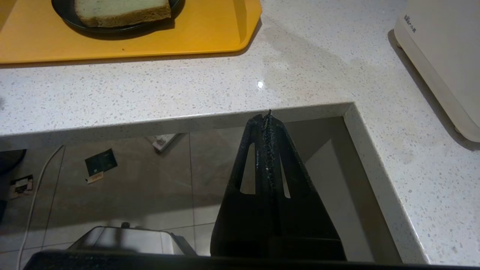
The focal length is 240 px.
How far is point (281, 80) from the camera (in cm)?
34.2
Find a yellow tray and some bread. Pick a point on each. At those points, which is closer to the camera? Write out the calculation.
Yellow tray: pixel (215, 23), depth ≈ 39.2 cm
Bread: pixel (100, 13), depth ≈ 33.8 cm
Depths: 33.8 < 39.2
Closer: bread
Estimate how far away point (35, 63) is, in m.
0.328
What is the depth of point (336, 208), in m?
0.455
